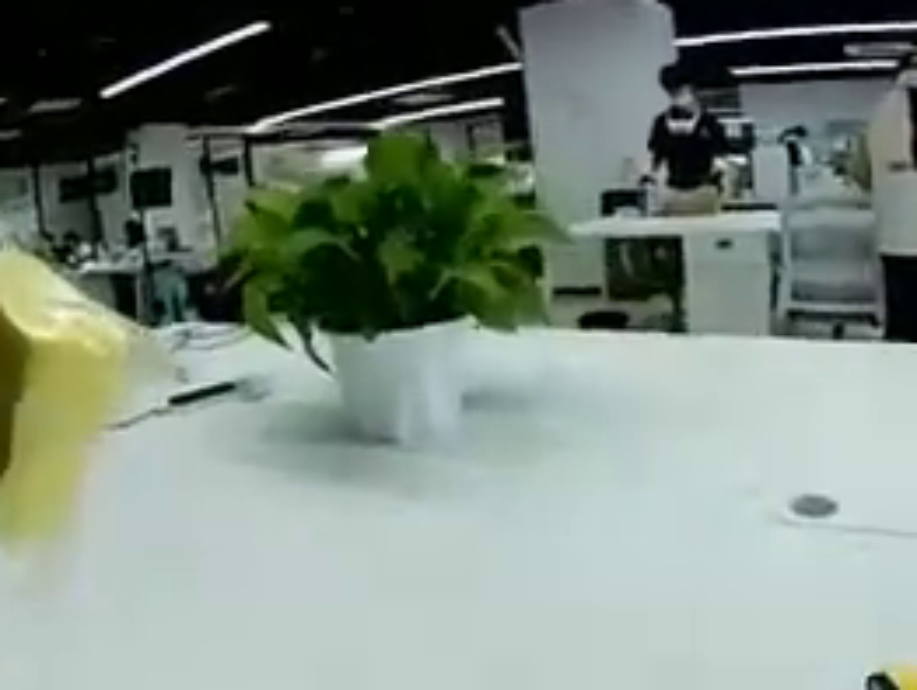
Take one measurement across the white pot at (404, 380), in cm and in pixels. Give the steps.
True span ~ 13.5 cm
Edge pixels: (341, 393), (463, 381)
Apparent span = sqrt((463 - 341)**2 + (393 - 381)**2) = 123 px
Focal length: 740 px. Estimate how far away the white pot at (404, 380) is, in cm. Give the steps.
Depth = focal length * true span / apparent span = 740 * 13.5 / 123 = 81.2 cm
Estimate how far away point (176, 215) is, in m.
5.71
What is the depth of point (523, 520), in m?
0.59
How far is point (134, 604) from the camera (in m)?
0.52
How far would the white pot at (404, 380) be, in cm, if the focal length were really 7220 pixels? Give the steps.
Depth = focal length * true span / apparent span = 7220 * 13.5 / 123 = 792.4 cm
